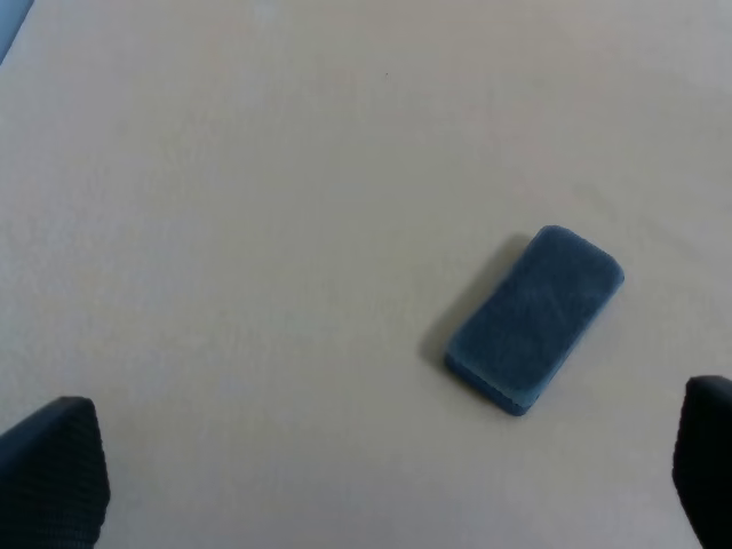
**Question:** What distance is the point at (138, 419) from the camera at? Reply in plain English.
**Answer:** Measured from the camera, the point at (138, 419) is 371 millimeters away.

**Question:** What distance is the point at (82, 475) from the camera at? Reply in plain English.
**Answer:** Measured from the camera, the point at (82, 475) is 112 millimeters away.

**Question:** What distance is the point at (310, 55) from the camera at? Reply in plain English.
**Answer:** Measured from the camera, the point at (310, 55) is 531 millimeters away.

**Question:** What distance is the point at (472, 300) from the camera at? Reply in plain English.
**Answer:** Measured from the camera, the point at (472, 300) is 426 millimeters away.

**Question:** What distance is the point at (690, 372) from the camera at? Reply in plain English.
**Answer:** Measured from the camera, the point at (690, 372) is 411 millimeters away.

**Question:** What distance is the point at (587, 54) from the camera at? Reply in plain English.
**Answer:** Measured from the camera, the point at (587, 54) is 555 millimeters away.

